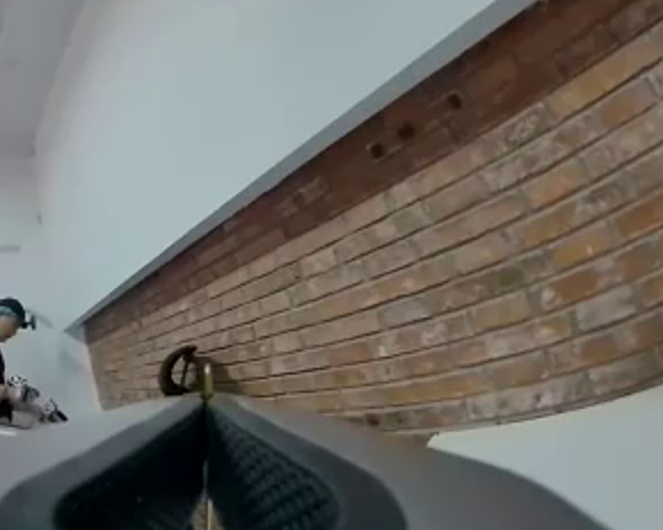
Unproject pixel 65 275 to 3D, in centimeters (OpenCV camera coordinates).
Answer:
(-162.7, 10.5, 172.1)

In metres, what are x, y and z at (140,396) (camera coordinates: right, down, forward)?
(-0.932, 0.715, 1.553)

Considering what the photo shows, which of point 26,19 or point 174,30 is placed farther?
point 26,19

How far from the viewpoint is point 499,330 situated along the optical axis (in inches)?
27.66

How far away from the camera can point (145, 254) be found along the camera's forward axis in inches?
44.69

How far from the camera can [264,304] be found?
1032mm

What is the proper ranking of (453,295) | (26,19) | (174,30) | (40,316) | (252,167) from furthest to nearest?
1. (40,316)
2. (26,19)
3. (174,30)
4. (252,167)
5. (453,295)

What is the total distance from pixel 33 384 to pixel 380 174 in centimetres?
241.0

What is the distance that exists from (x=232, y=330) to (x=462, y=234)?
0.761 m

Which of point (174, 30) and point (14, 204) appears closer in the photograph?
point (174, 30)

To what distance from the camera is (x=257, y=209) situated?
1.011 meters

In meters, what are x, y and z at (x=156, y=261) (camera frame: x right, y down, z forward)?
(-0.626, -0.003, 1.146)

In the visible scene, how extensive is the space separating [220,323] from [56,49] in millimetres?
2135

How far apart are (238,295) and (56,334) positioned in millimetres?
1806

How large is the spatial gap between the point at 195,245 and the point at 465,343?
91.5 centimetres

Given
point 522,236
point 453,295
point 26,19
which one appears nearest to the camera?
point 522,236

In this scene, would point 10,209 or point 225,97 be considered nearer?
point 225,97

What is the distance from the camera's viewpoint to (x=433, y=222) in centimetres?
75.4

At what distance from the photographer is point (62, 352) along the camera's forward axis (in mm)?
1876

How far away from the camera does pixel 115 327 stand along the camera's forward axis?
5.469 ft

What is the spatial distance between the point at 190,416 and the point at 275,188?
0.915 meters

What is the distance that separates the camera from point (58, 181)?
1.700 metres

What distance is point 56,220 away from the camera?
178.3 cm
